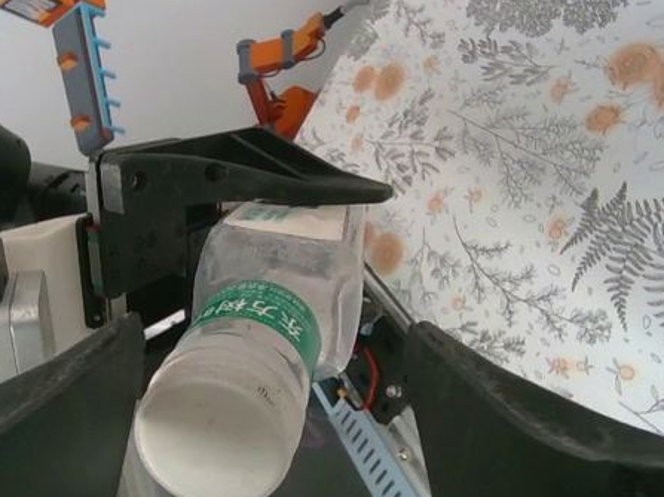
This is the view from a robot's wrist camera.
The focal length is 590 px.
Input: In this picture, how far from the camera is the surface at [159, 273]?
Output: 20.9 centimeters.
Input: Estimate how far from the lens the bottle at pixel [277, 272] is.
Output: 18.8 centimeters.
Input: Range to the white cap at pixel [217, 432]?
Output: 13.3 centimeters.
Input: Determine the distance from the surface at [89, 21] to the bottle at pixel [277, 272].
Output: 53.2 centimeters.
